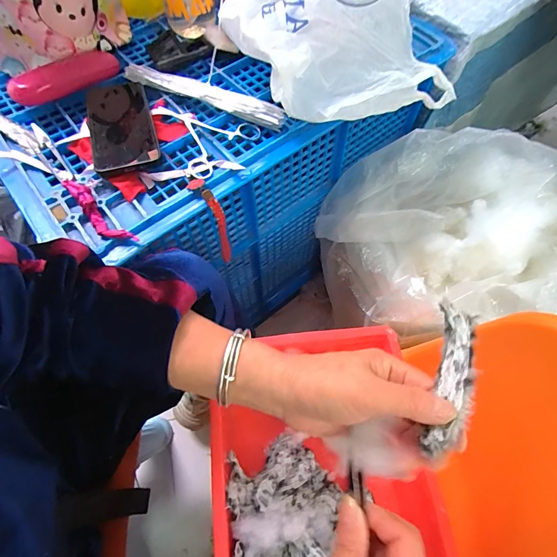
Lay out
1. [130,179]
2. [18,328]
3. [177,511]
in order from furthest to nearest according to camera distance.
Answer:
[177,511]
[130,179]
[18,328]

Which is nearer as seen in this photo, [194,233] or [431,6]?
[194,233]

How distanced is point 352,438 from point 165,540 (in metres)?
0.666

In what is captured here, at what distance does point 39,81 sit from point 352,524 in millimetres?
590

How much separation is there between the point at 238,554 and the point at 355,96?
54.3cm

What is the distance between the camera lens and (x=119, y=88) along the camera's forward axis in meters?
0.565

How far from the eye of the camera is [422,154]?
520 mm

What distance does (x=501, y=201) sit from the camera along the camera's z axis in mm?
595

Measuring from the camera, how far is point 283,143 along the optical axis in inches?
18.22

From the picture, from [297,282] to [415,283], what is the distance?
37.5 cm

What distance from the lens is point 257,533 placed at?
37.3cm

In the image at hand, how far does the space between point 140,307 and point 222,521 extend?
23.9cm

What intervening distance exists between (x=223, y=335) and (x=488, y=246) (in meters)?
0.472

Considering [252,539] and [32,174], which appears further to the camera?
[32,174]

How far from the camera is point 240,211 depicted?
502mm

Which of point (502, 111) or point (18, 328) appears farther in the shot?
point (502, 111)

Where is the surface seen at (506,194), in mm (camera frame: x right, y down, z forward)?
(388, -143, 598)

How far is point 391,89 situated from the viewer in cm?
44.1

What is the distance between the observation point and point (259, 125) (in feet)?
1.523

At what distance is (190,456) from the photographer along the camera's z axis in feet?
2.548

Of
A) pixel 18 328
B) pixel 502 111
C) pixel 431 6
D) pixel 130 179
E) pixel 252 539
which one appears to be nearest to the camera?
pixel 18 328

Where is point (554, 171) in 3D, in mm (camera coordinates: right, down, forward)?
(445, -173, 566)

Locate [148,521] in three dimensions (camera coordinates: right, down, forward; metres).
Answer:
(-0.268, 0.501, 0.724)
